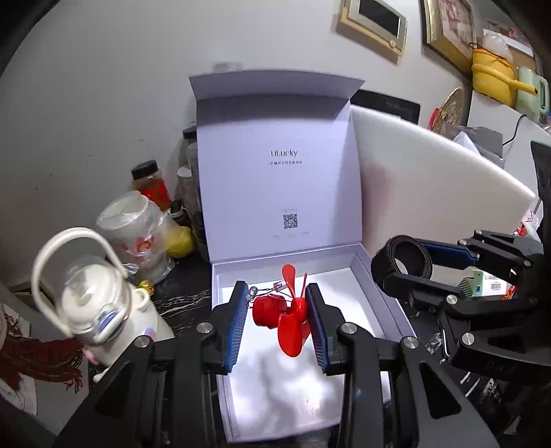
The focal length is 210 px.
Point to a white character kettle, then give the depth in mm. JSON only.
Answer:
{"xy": [100, 307], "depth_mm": 117}

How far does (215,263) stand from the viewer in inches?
10.84

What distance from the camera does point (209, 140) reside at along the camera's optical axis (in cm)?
24.6

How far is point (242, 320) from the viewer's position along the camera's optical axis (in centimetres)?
9.7

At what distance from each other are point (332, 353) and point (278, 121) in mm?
270

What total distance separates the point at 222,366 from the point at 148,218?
10.38 inches

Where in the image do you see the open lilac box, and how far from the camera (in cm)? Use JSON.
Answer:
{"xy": [376, 299], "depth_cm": 27.0}

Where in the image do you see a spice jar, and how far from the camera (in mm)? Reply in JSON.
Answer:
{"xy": [152, 183], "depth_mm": 364}

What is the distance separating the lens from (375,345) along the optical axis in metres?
0.065

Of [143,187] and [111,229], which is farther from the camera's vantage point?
[143,187]

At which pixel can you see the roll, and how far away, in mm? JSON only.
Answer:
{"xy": [403, 257], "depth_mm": 141}

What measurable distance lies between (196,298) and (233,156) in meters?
0.214

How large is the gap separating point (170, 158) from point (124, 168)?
110 mm

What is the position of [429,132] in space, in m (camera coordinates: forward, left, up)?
(0.171, -0.175, 0.114)

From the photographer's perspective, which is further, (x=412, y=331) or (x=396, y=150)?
(x=396, y=150)

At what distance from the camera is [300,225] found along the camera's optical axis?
285 millimetres

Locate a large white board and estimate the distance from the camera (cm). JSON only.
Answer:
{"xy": [430, 186], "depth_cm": 20.1}

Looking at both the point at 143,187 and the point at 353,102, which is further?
the point at 143,187

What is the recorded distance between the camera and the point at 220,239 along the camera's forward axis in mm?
271

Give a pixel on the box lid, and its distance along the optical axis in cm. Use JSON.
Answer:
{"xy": [276, 165], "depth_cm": 26.5}

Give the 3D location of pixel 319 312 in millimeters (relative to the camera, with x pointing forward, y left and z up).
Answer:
(91, -20, -37)

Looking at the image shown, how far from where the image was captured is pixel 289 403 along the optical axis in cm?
18.5

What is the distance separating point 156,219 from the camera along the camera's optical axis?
0.274 meters
